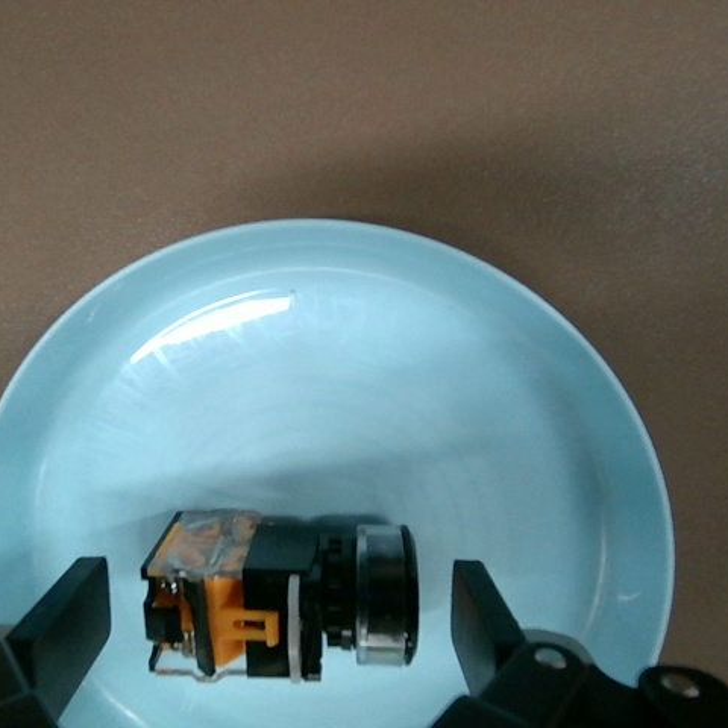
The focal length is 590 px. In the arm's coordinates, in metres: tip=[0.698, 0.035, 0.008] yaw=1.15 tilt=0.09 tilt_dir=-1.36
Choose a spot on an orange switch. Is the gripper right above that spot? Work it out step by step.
Orange switch: at (267, 596)
Where the gripper would land: (280, 592)
Offset right in the image ≈ 0.000 m
Offset up in the image ≈ 0.012 m
Image right, in the arm's axes = (cos(yaw), sin(yaw)) = (cos(1.15), sin(1.15)) = (0.408, 0.913)
Image up, in the arm's axes = (-sin(yaw), cos(yaw)) = (-0.913, 0.408)
Move = offset right × image right + offset up × image up = 0.000 × (0.408, 0.913) + 0.012 × (-0.913, 0.408) = (-0.011, 0.005) m
Target = tip + move = (0.698, 0.035) + (-0.011, 0.005) = (0.687, 0.040) m
Distance to move = √((-0.011)² + 0.005²) = 0.012 m
Lined up (within 0.02 m)? 0.012 < 0.02, so yes
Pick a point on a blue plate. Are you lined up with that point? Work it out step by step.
Blue plate: at (131, 395)
Where the gripper would land: (280, 592)
Offset right in the image ≈ -0.039 m
Offset up in the image ≈ 0.056 m
Image right, in the arm's axes = (cos(yaw), sin(yaw)) = (cos(1.15), sin(1.15)) = (0.408, 0.913)
Image up, in the arm's axes = (-sin(yaw), cos(yaw)) = (-0.913, 0.408)
Move = offset right × image right + offset up × image up = -0.039 × (0.408, 0.913) + 0.056 × (-0.913, 0.408) = (-0.067, -0.013) m
Target = tip + move = (0.698, 0.035) + (-0.067, -0.013) = (0.631, 0.022) m
Distance to move = √((-0.067)² + (-0.013)²) = 0.068 m
Lined up (within 0.02 m)? 0.068 ≥ 0.02, so no
